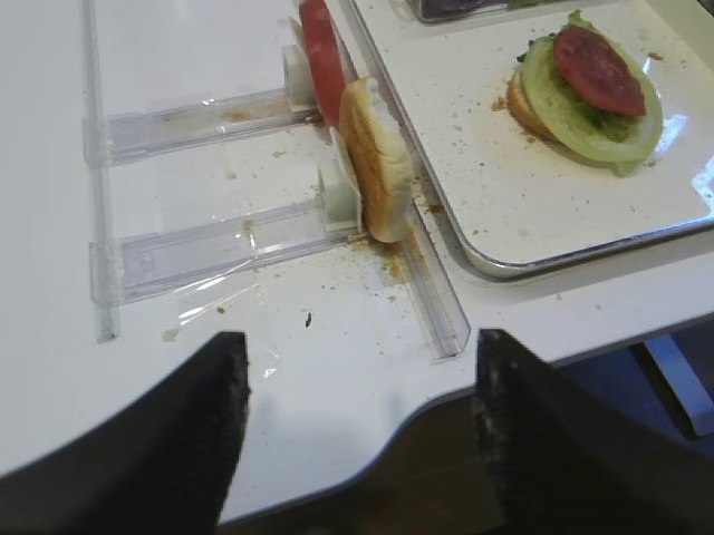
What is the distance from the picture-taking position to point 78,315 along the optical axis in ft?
0.969

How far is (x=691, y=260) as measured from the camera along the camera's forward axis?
0.319m

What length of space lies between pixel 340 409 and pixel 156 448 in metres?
0.205

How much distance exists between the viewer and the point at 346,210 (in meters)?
0.302

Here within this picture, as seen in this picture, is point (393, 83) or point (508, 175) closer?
point (508, 175)

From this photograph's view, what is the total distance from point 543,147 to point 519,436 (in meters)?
0.296

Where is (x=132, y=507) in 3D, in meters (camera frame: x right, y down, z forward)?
(-0.027, 0.032, 0.065)

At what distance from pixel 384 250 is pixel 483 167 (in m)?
0.089

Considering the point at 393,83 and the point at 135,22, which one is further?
the point at 135,22

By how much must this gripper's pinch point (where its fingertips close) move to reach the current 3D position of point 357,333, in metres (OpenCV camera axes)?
(-0.002, 0.022, 0.171)

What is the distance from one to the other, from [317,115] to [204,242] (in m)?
0.118

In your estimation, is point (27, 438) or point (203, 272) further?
point (203, 272)

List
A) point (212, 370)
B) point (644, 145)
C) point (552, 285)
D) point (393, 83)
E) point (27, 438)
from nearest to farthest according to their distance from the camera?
point (212, 370) → point (27, 438) → point (552, 285) → point (644, 145) → point (393, 83)

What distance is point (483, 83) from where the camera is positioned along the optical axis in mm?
394

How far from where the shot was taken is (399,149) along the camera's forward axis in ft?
0.827

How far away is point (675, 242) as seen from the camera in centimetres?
32.5

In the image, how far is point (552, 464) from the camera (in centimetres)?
8.2

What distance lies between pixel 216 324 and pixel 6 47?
294mm

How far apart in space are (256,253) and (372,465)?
0.133m

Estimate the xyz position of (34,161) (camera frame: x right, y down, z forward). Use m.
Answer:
(-0.208, -0.051, 0.353)

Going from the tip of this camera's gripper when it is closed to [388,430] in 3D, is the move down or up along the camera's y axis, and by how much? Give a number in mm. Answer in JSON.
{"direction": "down", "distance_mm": 64}

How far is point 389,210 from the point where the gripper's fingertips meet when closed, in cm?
15.4

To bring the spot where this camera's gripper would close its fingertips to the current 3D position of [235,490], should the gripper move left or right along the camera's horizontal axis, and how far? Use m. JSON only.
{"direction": "left", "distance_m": 0.057}

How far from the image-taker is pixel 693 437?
3.513 ft

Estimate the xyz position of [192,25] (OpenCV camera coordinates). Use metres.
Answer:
(-0.130, -0.169, 0.430)

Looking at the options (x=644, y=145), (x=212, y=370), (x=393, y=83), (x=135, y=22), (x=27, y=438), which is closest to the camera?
(x=212, y=370)

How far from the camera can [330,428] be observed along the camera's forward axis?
26.5cm
